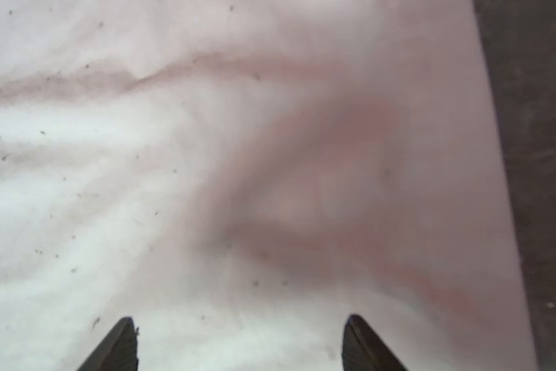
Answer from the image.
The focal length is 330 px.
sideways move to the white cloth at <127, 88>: 41 millimetres to the left
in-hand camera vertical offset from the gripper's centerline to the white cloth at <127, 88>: 48 millimetres up
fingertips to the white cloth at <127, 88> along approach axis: 67 millimetres
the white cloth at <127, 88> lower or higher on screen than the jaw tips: higher
